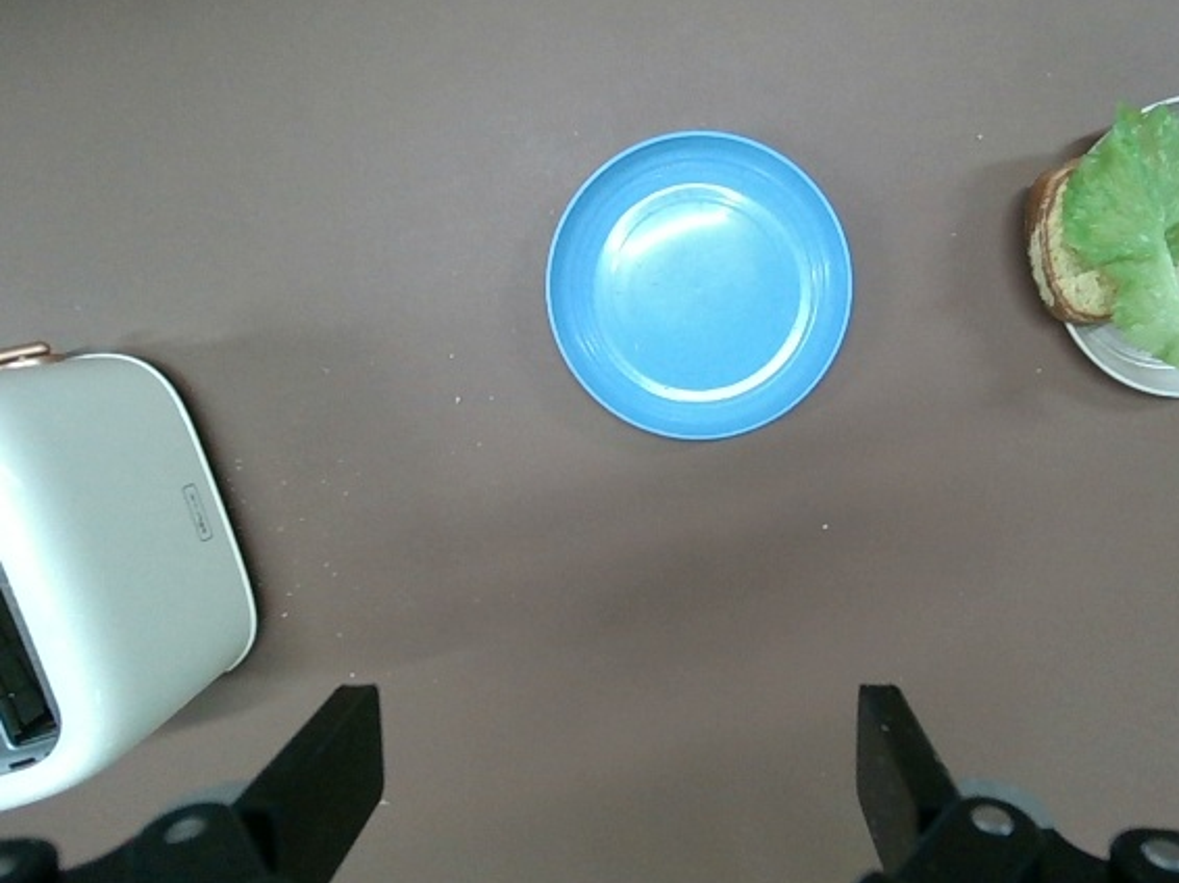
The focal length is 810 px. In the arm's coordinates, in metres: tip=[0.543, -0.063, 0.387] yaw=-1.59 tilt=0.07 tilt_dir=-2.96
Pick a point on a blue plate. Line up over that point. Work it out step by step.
Blue plate: pixel (700, 263)
Spot straight below the gripper: (650, 402)
Gap right in the picture ≈ 0.035 m
Gap up in the picture ≈ 0.091 m
Picture right, in the arm's axes = (cos(yaw), sin(yaw)) = (cos(-1.59), sin(-1.59)) = (-0.019, -1.000)
Picture up, in the arm's axes = (-sin(yaw), cos(yaw)) = (1.000, -0.019)
Move = gap right × picture right + gap up × picture up = 0.035 × (-0.019, -1.000) + 0.091 × (1.000, -0.019) = (0.090, -0.037) m
New position = tip + move = (0.543, -0.063) + (0.090, -0.037) = (0.633, -0.100) m
Length of the move = √(0.090² + (-0.037)²) = 0.097 m
Lined up to begin with (within 0.02 m)? 0.097 ≥ 0.02, so no
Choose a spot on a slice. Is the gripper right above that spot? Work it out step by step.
Slice: pixel (1075, 294)
Spot straight below the gripper: (650, 402)
Gap right in the picture ≈ 0.270 m
Gap up in the picture ≈ 0.067 m
Picture right, in the arm's axes = (cos(yaw), sin(yaw)) = (cos(-1.59), sin(-1.59)) = (-0.019, -1.000)
Picture up, in the arm's axes = (-sin(yaw), cos(yaw)) = (1.000, -0.019)
Move = gap right × picture right + gap up × picture up = 0.270 × (-0.019, -1.000) + 0.067 × (1.000, -0.019) = (0.062, -0.271) m
New position = tip + move = (0.543, -0.063) + (0.062, -0.271) = (0.605, -0.334) m
Length of the move = √(0.062² + (-0.271)²) = 0.278 m
Lined up (within 0.02 m)? 0.278 ≥ 0.02, so no
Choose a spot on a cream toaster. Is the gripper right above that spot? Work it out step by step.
Cream toaster: pixel (128, 607)
Spot straight below the gripper: (650, 402)
Gap right in the picture ≈ -0.282 m
Gap up in the picture ≈ -0.086 m
Picture right, in the arm's axes = (cos(yaw), sin(yaw)) = (cos(-1.59), sin(-1.59)) = (-0.019, -1.000)
Picture up, in the arm's axes = (-sin(yaw), cos(yaw)) = (1.000, -0.019)
Move = gap right × picture right + gap up × picture up = -0.282 × (-0.019, -1.000) + (-0.086) × (1.000, -0.019) = (-0.081, 0.284) m
New position = tip + move = (0.543, -0.063) + (-0.081, 0.284) = (0.462, 0.221) m
Length of the move = √((-0.081)² + 0.284²) = 0.295 m
Lined up (within 0.02 m)? 0.295 ≥ 0.02, so no
